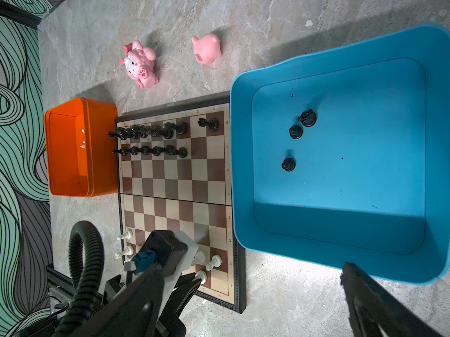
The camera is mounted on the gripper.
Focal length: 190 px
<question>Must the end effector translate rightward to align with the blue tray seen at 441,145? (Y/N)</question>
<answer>Y</answer>
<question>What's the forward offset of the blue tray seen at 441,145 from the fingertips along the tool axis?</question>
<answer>74 mm</answer>
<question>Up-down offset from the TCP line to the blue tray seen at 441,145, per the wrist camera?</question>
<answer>35 mm up</answer>
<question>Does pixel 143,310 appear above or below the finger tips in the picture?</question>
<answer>below</answer>
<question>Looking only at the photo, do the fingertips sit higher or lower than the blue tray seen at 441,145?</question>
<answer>lower</answer>
